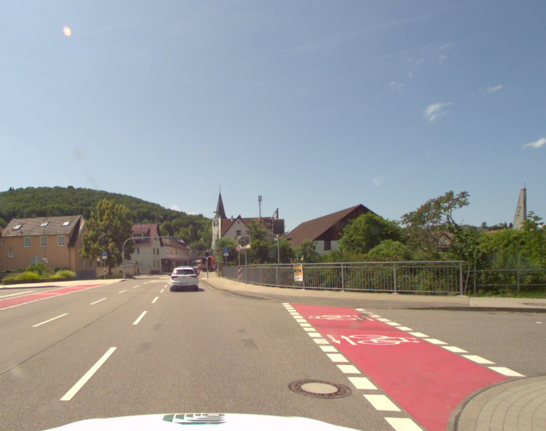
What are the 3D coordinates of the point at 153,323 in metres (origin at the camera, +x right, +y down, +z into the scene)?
(-3.26, 2.86, 9.69)

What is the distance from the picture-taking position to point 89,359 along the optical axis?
5.67m

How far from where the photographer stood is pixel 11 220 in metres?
53.0

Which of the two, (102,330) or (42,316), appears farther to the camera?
(42,316)

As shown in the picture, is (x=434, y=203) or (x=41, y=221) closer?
(x=434, y=203)

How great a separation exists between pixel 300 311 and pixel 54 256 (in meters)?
48.8

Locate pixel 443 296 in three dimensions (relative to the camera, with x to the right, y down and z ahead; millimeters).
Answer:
(6096, 3052, 15686)

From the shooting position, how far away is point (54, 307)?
537 inches

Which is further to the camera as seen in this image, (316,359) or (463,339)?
(463,339)

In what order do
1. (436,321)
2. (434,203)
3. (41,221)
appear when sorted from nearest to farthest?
(436,321) → (434,203) → (41,221)

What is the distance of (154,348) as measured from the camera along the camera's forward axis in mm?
6676

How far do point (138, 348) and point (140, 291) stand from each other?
1601cm

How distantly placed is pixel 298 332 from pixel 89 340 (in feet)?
15.3

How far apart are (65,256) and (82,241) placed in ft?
22.5

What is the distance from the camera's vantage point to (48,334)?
25.5 ft

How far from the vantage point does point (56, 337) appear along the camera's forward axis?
7.47m

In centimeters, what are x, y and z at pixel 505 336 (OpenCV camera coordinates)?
(469, 256, 897)

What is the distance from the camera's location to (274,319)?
1068 cm

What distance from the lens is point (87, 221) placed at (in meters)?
47.3

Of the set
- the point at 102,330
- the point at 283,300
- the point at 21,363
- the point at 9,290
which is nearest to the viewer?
the point at 21,363

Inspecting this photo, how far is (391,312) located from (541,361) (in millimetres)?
5547

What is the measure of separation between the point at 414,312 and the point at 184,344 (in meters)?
8.02

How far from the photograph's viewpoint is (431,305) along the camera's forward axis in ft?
44.1
